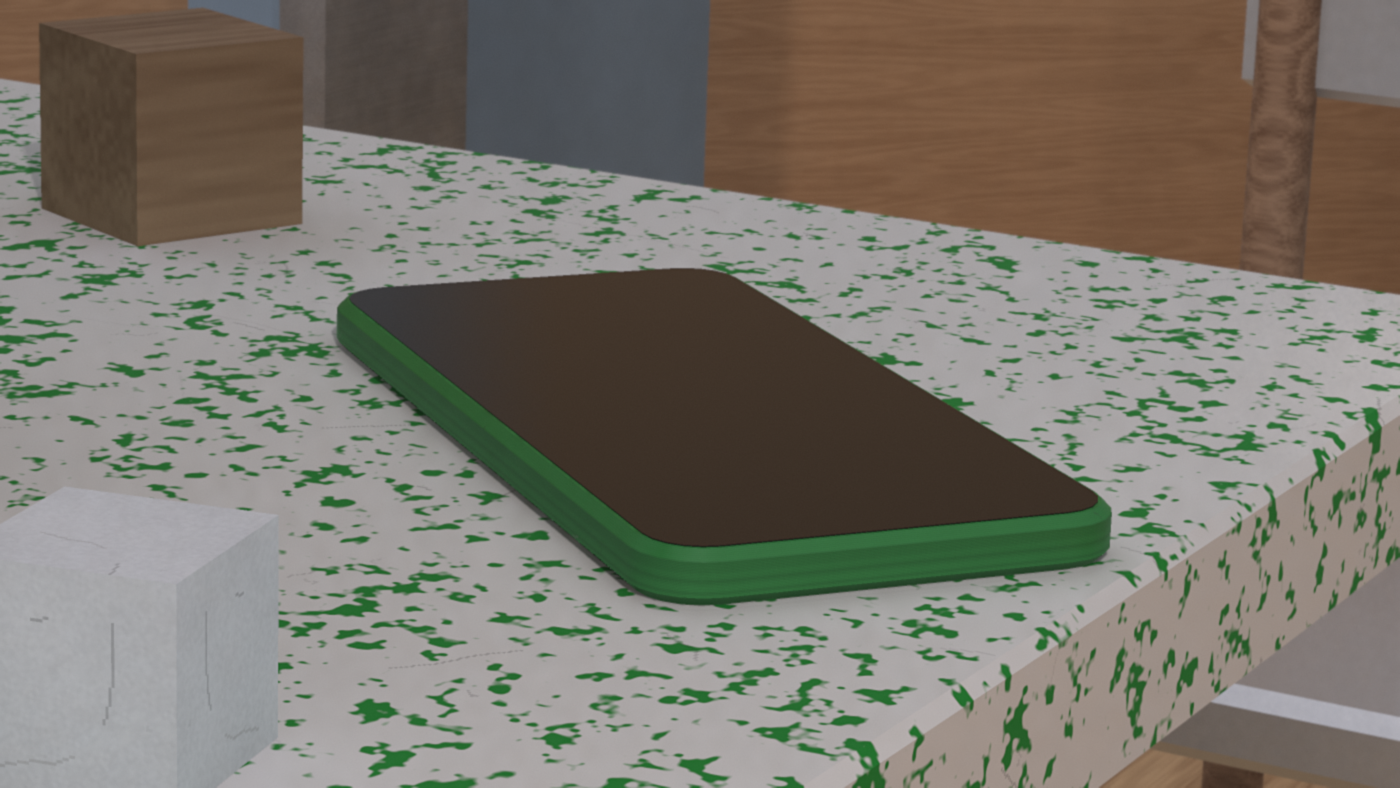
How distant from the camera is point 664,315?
2.043 feet

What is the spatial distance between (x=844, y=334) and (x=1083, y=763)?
14.5 cm

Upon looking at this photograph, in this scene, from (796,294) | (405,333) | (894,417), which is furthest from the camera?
(796,294)

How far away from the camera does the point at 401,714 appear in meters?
0.464

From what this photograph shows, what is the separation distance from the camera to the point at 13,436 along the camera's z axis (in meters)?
0.572

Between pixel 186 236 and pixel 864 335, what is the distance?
0.133m

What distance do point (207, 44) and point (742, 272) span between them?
4.18 inches

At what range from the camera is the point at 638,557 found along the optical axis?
1.665 feet

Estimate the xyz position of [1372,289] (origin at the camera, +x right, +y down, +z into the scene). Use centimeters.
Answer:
(58.5, -9.1, 330.7)

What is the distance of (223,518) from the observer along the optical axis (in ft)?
1.461

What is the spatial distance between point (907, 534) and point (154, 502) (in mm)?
113

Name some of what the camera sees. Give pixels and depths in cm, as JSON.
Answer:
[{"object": "cube", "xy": [171, 124], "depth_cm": 69.0}]

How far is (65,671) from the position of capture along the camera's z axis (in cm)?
42.9

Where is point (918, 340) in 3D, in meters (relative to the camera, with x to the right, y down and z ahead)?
(0.037, -0.009, 0.645)

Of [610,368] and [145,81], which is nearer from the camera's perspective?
[610,368]

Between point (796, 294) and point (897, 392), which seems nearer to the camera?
point (897, 392)

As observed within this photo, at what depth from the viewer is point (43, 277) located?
66.7 cm

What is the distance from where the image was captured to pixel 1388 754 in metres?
1.272
